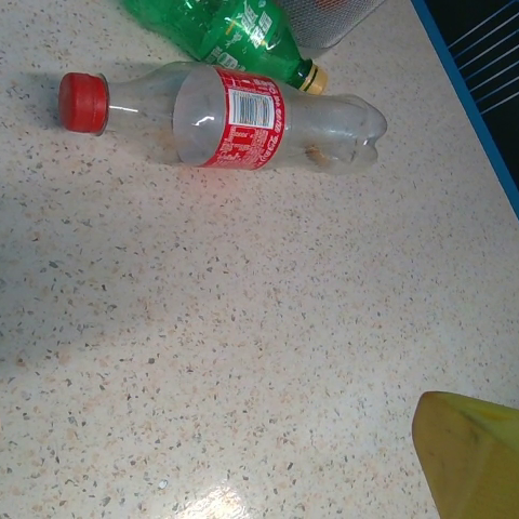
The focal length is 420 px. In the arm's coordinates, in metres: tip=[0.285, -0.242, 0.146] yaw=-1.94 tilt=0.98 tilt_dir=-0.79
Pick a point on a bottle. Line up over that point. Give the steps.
Bottle: pixel (196, 114)
Going straight down, the gripper lands at: (58, 422)
Error right in the picture: about 0.041 m
Error up in the picture: about 0.163 m
Picture right, in the arm's axes = (cos(yaw), sin(yaw)) = (cos(-1.94), sin(-1.94)) = (-0.361, -0.933)
Picture up, in the arm's axes = (-sin(yaw), cos(yaw)) = (0.933, -0.361)
Move = error right * picture right + error up * picture up = 0.041 * (-0.361, -0.933) + 0.163 * (0.933, -0.361) = (0.137, -0.097) m
Goal = tip + move = (0.285, -0.242) + (0.137, -0.097) = (0.422, -0.339) m
Length of the move = sqrt(0.137^2 + (-0.097)^2) = 0.168 m
Lined up to begin with (within 0.02 m)? 0.168 >= 0.02, so no
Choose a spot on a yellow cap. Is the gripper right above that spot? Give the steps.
Yellow cap: pixel (314, 85)
Going straight down, the gripper lands at: (58, 422)
Error right in the picture: about 0.148 m
Error up in the picture: about 0.243 m
Picture right, in the arm's axes = (cos(yaw), sin(yaw)) = (cos(-1.94), sin(-1.94)) = (-0.361, -0.933)
Picture up, in the arm's axes = (-sin(yaw), cos(yaw)) = (0.933, -0.361)
Move = error right * picture right + error up * picture up = 0.148 * (-0.361, -0.933) + 0.243 * (0.933, -0.361) = (0.173, -0.226) m
Goal = tip + move = (0.285, -0.242) + (0.173, -0.226) = (0.458, -0.468) m
Length of the move = sqrt(0.173^2 + (-0.226)^2) = 0.285 m
Lined up (within 0.02 m)? 0.285 >= 0.02, so no
